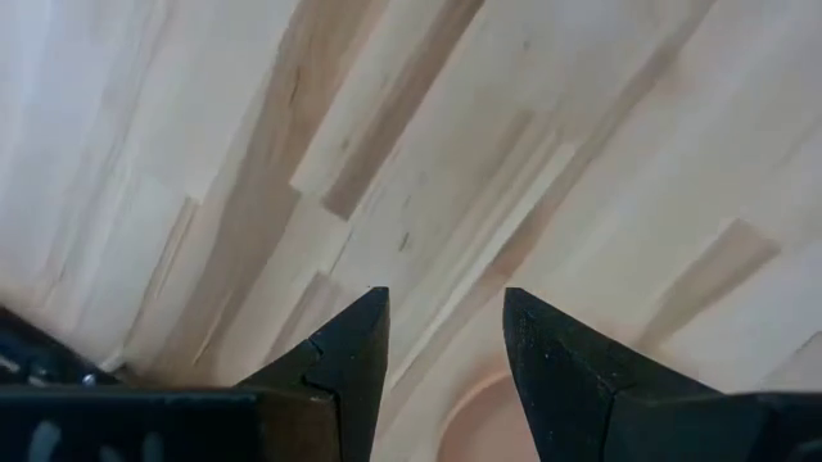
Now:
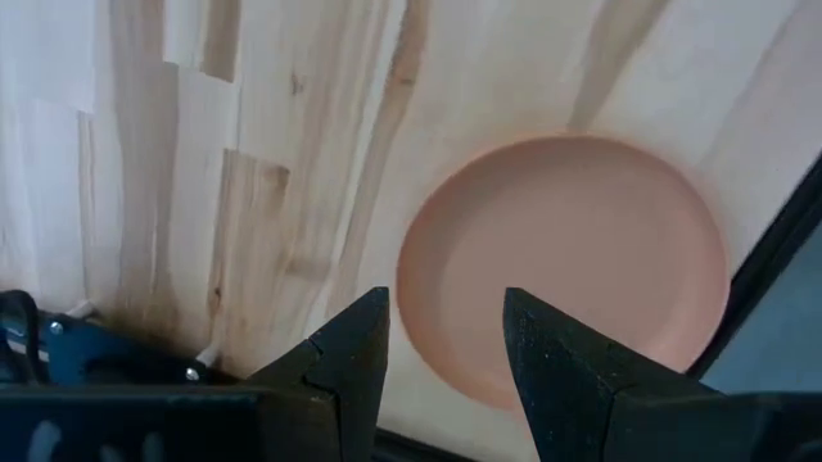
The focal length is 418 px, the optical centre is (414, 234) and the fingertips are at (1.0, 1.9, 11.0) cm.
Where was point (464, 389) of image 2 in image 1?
out of view
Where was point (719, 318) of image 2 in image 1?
out of view
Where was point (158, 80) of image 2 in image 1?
[277, 197]
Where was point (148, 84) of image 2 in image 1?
[265, 199]
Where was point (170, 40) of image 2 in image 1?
[301, 171]
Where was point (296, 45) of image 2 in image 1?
[418, 213]
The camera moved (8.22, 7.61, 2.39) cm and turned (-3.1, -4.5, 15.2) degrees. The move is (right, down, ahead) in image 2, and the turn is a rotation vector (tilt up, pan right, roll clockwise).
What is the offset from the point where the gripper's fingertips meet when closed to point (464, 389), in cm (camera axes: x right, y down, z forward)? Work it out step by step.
In image 1: out of view, so can't triangulate
Estimated depth ~ 28.3 cm
Right of the camera = (x - centre x) * depth / focal length = (464 - 414) * 28.3 / 418 = 3.4 cm
Down from the camera = (y - centre y) * depth / focal length = (389 - 234) * 28.3 / 418 = 10.5 cm
Offset = (right, down, depth) - fingertips = (3.4, 10.5, 28.3) - (1.0, 1.9, 11.0) = (2.4, 8.6, 17.3) cm
Is that point where the fingertips would close? no
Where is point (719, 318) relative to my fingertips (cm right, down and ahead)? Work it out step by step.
In image 1: out of view, so can't triangulate
Estimated depth ~ 23.6 cm
Right of the camera ~ 17.5 cm
Down from the camera ~ 4.8 cm
Offset = (right, down, depth) - fingertips = (17.5, 4.8, 23.6) - (1.0, 1.9, 11.0) = (16.5, 2.9, 12.6) cm
Is that point where the fingertips would close? no
